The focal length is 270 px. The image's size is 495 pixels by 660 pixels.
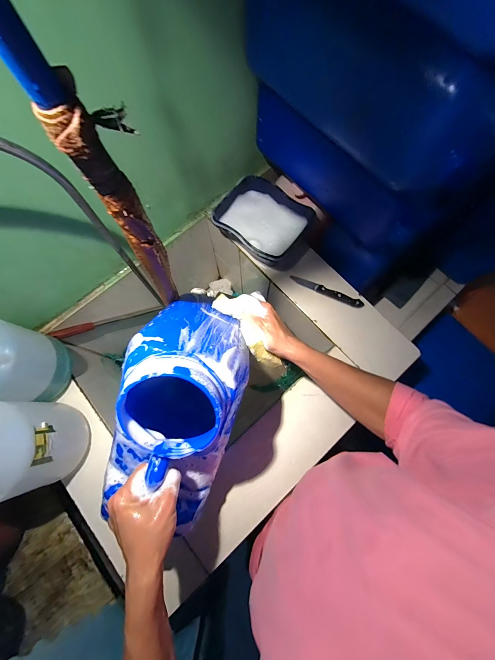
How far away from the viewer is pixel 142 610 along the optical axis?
0.914ft

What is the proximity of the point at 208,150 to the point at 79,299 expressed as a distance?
1.489 feet

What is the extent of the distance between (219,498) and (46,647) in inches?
12.97

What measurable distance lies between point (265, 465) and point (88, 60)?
0.721 meters

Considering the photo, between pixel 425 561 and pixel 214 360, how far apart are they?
24.1 cm

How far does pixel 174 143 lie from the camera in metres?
0.535

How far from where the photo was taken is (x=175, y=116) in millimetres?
492

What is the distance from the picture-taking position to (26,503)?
1.809 ft

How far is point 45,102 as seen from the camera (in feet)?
0.522

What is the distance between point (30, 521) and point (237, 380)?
0.599 meters

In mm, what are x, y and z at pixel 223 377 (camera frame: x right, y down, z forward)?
(-28, 56, 314)

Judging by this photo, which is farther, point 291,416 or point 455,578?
point 291,416

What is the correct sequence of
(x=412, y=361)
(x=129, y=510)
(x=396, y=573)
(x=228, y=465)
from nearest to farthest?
(x=396, y=573) < (x=129, y=510) < (x=228, y=465) < (x=412, y=361)

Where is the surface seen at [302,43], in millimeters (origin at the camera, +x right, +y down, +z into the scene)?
(81, -422, 397)

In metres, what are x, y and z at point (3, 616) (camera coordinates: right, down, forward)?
(-0.505, 0.592, 0.558)

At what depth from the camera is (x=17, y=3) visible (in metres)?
0.312

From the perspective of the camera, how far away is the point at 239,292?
100.1 cm

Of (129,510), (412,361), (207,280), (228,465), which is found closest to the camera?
(129,510)

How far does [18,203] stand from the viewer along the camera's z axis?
421mm

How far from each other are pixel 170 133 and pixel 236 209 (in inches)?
7.87

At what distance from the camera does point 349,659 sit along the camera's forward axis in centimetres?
18.2

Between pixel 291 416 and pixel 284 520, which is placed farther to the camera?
pixel 291 416

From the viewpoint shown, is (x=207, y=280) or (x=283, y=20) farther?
(x=207, y=280)
